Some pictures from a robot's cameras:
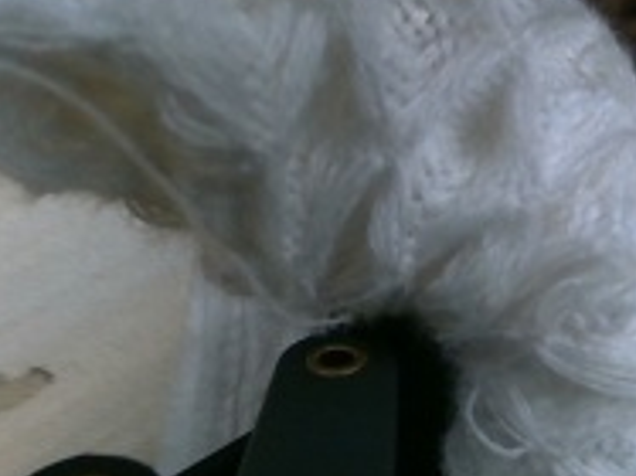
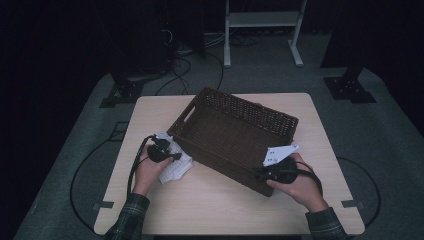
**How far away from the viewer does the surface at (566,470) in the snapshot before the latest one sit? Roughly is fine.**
Approximately 3 in.

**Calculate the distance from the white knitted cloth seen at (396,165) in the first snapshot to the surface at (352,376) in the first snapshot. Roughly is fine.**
About 1 in.

